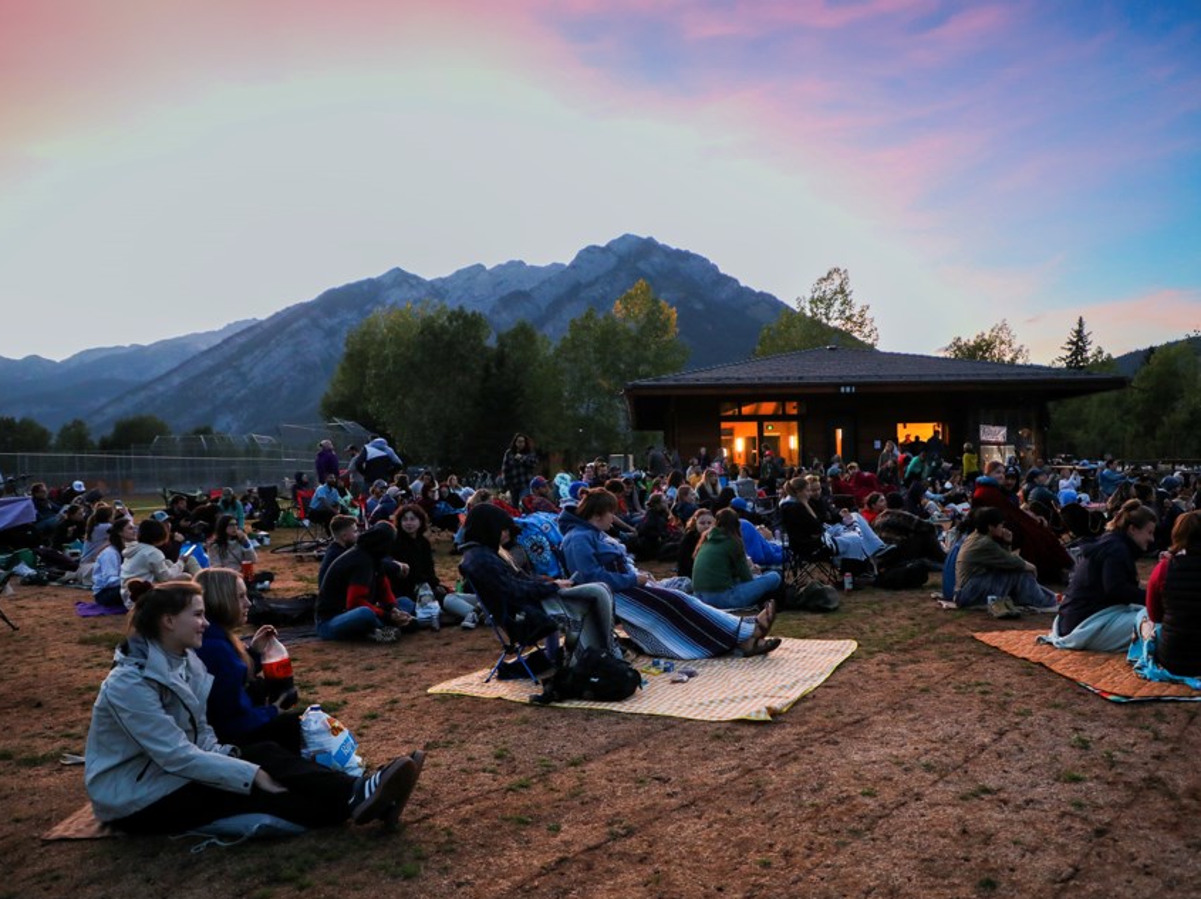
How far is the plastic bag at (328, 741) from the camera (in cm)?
400.4
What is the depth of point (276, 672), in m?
4.371
